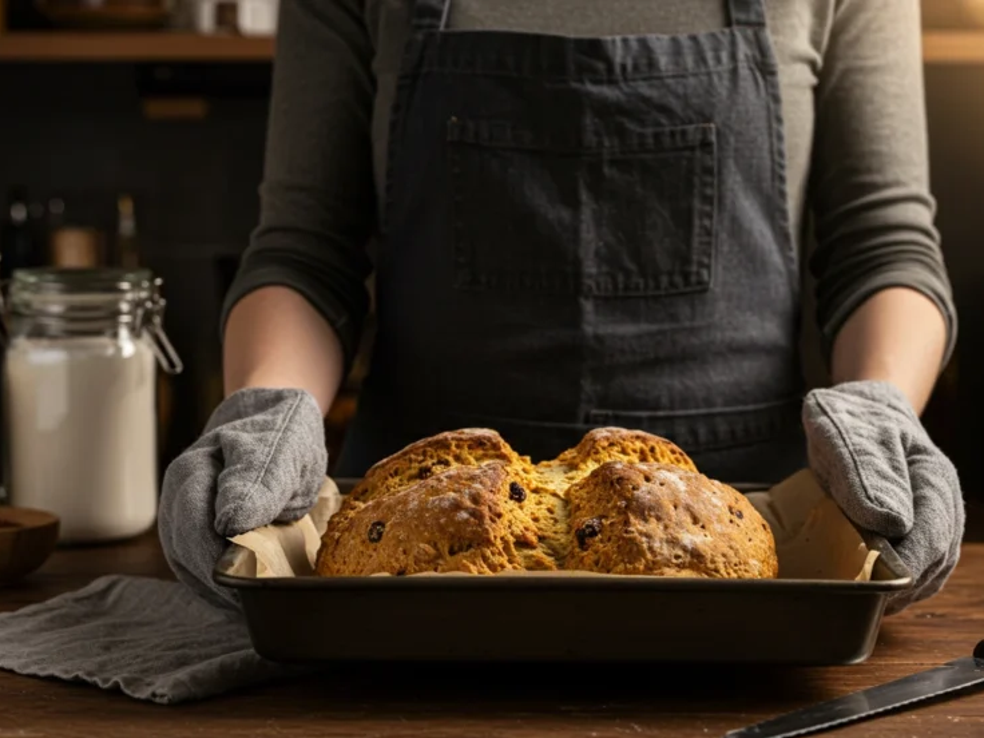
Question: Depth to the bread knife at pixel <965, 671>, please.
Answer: Its depth is about 1.213 m.

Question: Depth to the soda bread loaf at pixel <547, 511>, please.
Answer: Its depth is about 1.264 m.

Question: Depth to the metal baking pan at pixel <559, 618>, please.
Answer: Its depth is about 1.145 m.

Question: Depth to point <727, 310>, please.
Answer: Its depth is about 1.605 m.

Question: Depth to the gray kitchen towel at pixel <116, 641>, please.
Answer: Its depth is about 1.293 m.

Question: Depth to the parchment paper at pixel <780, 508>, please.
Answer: Its depth is about 1.391 m.

